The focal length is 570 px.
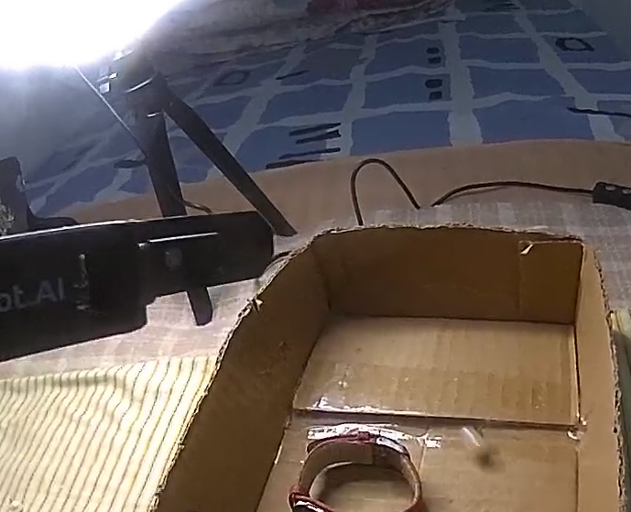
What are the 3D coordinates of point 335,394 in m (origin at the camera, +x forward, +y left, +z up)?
(0.303, -0.011, -0.076)

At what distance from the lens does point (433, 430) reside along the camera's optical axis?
0.27 m

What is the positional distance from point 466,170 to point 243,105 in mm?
445

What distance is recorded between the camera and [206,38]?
109.7 centimetres

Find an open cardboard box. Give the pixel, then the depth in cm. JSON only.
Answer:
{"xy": [600, 379], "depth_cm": 22.2}

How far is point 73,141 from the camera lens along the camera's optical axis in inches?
39.34

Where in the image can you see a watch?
(358,505)

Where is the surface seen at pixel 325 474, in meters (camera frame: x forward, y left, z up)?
(0.265, -0.004, -0.108)

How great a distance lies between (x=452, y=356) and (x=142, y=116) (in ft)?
0.87

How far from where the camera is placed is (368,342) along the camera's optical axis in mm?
330

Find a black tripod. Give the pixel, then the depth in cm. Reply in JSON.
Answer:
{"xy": [160, 147], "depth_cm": 38.9}

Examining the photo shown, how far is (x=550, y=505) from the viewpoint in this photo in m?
0.22

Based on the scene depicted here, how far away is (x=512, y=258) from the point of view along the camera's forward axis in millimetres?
299

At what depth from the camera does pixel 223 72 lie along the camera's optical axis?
103.5 centimetres

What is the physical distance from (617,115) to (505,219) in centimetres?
29.1

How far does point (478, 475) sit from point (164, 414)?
0.20 metres

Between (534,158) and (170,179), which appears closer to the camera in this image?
(170,179)

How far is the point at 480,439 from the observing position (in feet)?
0.85

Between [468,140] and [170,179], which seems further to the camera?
[468,140]

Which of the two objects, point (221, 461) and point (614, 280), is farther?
point (614, 280)
